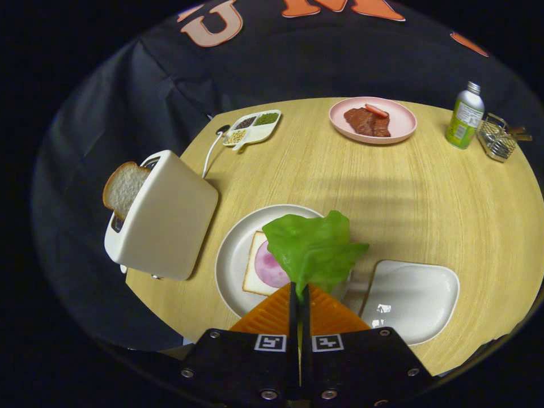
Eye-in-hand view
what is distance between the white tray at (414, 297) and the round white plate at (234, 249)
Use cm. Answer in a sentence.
The distance separating the white tray at (414, 297) and the round white plate at (234, 249) is roughly 27.8 cm.
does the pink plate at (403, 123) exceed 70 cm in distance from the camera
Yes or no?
No.
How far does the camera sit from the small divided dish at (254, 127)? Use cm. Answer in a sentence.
The photo places the small divided dish at (254, 127) at a depth of 47.1 cm.
